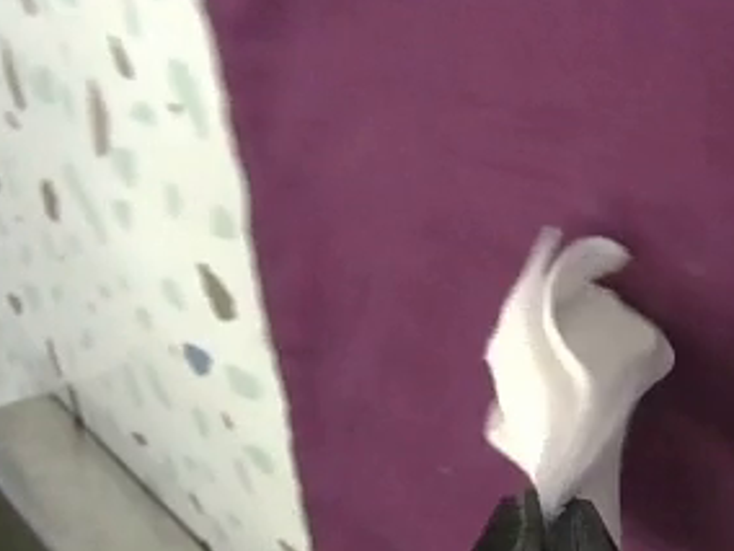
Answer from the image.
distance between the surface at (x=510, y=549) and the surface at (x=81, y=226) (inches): 12
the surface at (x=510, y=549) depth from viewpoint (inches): 5
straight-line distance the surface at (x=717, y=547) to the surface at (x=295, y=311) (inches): 5
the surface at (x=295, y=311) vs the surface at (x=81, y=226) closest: surface at (x=295, y=311)
